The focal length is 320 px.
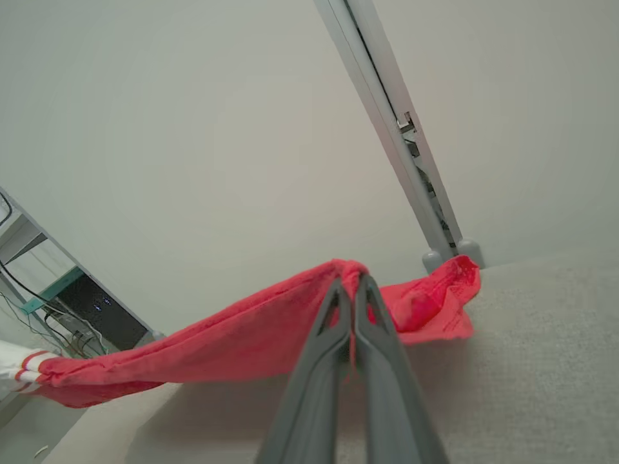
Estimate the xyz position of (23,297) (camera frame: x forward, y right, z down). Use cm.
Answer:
(160.7, -132.7, 30.5)

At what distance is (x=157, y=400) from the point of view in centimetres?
45.2

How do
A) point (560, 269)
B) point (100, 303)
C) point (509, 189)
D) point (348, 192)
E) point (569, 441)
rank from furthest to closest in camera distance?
1. point (100, 303)
2. point (348, 192)
3. point (509, 189)
4. point (560, 269)
5. point (569, 441)

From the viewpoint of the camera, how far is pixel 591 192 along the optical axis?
1.504 feet

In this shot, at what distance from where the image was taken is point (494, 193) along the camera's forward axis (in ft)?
1.696

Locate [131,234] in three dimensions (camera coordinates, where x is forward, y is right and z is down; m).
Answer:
(0.874, -0.451, 0.006)

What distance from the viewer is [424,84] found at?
0.468 m

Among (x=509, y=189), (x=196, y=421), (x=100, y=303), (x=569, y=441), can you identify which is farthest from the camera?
(x=100, y=303)

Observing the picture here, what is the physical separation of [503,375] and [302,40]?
50.7 centimetres

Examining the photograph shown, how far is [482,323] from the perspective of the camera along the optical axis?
29.0cm

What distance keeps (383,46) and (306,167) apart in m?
0.239

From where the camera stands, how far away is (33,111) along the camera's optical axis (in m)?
0.747

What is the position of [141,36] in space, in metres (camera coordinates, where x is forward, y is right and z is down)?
(0.575, -0.287, -0.335)

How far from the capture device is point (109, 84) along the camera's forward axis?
0.648 metres

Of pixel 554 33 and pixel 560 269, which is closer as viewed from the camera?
pixel 560 269

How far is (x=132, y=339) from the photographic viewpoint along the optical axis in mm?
1984

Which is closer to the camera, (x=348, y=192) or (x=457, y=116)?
(x=457, y=116)

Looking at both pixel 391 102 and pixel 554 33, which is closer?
pixel 554 33

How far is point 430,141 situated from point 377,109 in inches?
3.96

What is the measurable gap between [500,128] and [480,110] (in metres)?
0.043

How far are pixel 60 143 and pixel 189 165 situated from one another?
0.329 meters

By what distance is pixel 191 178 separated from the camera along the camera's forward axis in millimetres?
710

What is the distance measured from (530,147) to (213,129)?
1.805 feet
